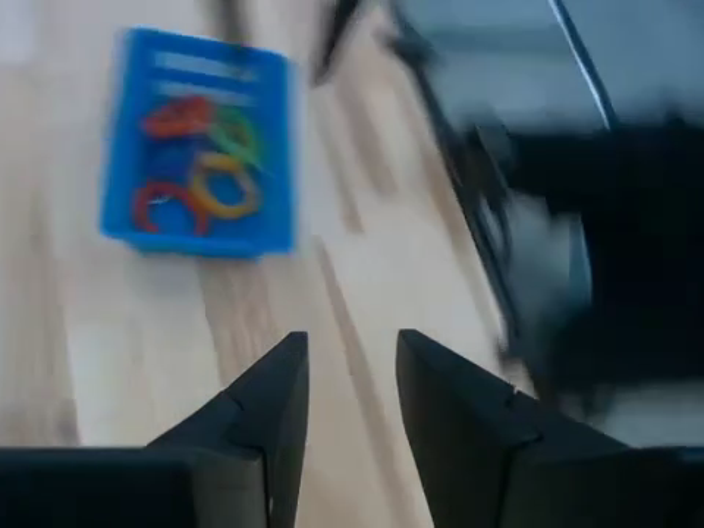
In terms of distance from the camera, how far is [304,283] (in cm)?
35.3

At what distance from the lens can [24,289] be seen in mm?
284

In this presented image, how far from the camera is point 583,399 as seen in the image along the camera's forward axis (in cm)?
40.7

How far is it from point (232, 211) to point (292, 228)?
0.056 m

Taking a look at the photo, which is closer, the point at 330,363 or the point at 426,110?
the point at 330,363

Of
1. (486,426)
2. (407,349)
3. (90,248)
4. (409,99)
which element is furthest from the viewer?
(409,99)

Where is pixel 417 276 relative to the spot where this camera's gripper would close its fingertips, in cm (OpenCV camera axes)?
(5.1, -1.0, 28.0)

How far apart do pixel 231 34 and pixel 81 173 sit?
0.600 ft

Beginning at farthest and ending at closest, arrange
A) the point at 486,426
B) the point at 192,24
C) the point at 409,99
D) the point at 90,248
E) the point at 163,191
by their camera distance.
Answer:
the point at 409,99
the point at 192,24
the point at 163,191
the point at 90,248
the point at 486,426

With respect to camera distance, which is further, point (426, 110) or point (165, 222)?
point (426, 110)

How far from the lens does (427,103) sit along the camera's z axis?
457 millimetres

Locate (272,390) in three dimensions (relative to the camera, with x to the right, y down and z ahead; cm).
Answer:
(-1.3, 2.0, 7.3)

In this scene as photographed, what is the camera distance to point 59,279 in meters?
0.293

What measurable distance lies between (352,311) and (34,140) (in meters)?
0.260

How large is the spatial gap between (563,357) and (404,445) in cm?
16.5

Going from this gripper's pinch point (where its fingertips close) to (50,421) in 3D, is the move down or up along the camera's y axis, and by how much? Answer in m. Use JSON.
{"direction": "down", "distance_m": 0.074}

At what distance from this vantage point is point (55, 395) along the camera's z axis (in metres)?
0.271

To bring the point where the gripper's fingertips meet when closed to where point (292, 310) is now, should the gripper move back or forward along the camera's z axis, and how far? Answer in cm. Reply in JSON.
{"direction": "forward", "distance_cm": 23.3}

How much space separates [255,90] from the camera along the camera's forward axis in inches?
14.22

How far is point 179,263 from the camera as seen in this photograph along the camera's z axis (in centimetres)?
32.5

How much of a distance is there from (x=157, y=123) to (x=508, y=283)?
0.310 meters

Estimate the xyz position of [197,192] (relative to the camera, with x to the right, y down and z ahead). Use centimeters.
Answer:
(-11.3, -5.2, 33.9)

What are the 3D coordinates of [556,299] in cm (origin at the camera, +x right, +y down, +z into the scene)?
(17.8, 3.1, 42.9)

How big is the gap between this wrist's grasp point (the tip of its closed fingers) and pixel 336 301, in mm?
248

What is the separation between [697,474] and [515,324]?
38.5 centimetres

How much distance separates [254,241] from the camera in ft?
1.135

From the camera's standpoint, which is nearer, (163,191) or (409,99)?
(163,191)
